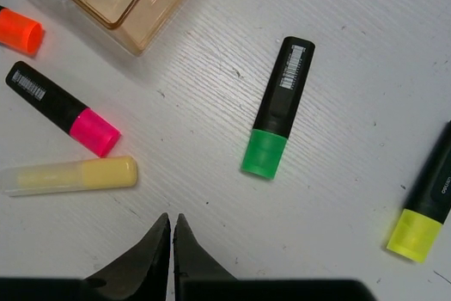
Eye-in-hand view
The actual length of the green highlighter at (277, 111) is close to 4.1 inches.
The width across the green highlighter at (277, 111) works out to 1.0 inches.
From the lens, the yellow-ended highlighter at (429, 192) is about 9.3 inches away.
